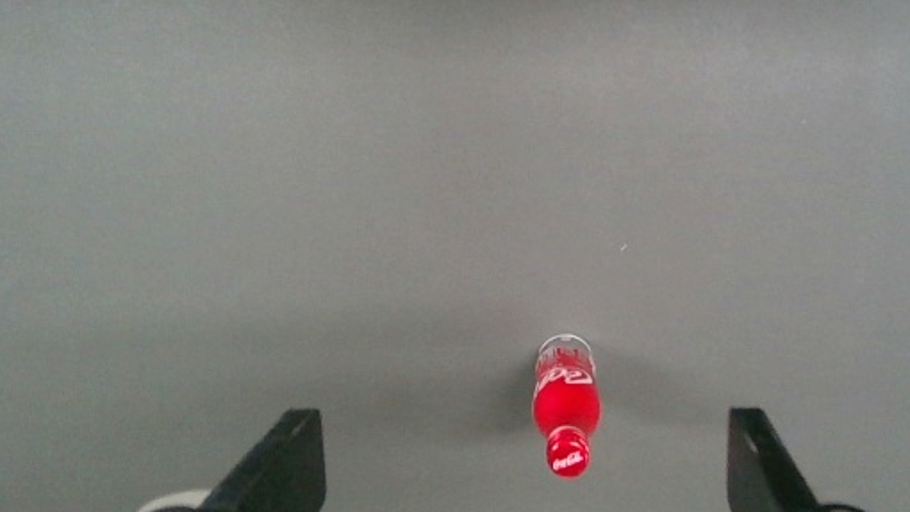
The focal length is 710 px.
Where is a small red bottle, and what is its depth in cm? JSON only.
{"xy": [566, 407], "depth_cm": 52.9}
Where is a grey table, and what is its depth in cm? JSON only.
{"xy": [520, 113], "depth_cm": 62.2}
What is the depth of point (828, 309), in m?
0.636
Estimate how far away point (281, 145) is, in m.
0.621
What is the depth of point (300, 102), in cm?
61.9
